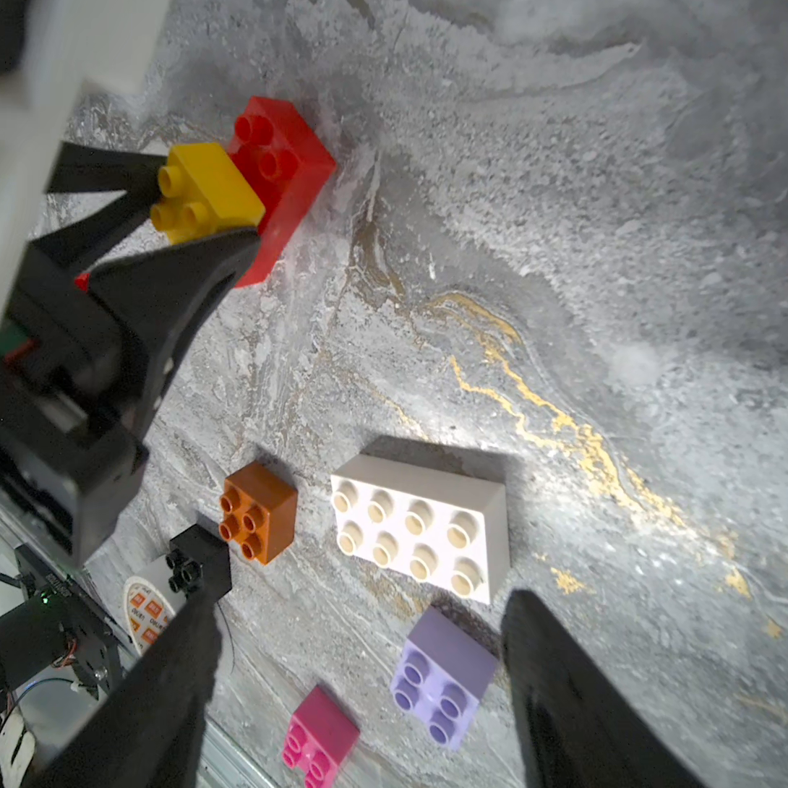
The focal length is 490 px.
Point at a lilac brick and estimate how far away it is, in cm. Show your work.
Location: (447, 669)
Edges: (413, 715), (474, 640)
Size in the image = sqrt((474 - 413)**2 + (715 - 640)**2) = 97 px
True size ~ 3.7 cm
Distance = focal length * true size / size in the image = 490 * 3.7 / 97 = 18.7 cm
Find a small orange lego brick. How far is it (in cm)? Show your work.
Location: (259, 497)
Edges: (225, 490), (292, 540)
Size in the image = sqrt((292 - 225)**2 + (540 - 490)**2) = 84 px
True size ~ 4.0 cm
Distance = focal length * true size / size in the image = 490 * 4.0 / 84 = 23.3 cm
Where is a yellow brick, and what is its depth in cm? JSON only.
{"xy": [210, 202], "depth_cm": 16.7}
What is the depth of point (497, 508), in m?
0.16
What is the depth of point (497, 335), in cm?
15.6
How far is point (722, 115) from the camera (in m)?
0.11
